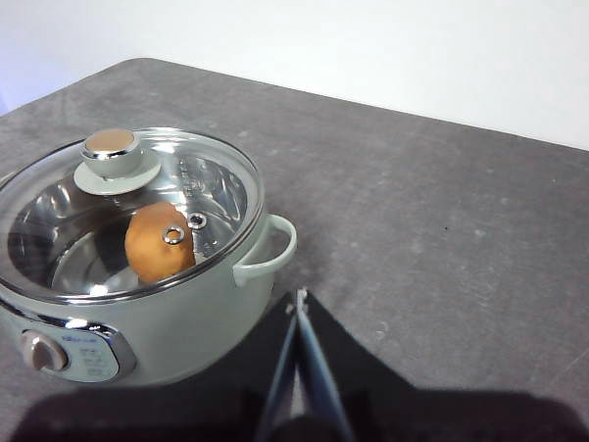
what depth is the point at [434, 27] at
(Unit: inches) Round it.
approximately 28 in
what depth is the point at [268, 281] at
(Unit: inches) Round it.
approximately 17 in
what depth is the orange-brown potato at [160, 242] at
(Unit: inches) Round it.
approximately 16 in
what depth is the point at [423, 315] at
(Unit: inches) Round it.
approximately 18 in
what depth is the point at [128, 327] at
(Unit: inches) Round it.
approximately 13 in
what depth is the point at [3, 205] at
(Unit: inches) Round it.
approximately 16 in
